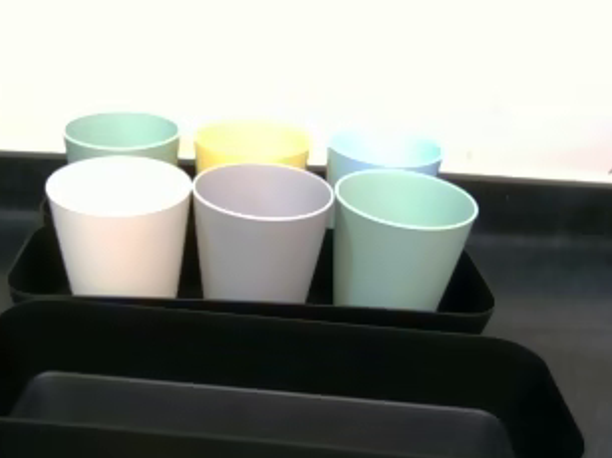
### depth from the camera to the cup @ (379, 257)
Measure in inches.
13 in

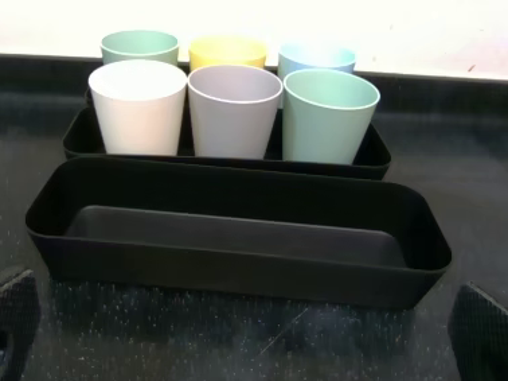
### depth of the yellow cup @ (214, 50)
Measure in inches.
17 in

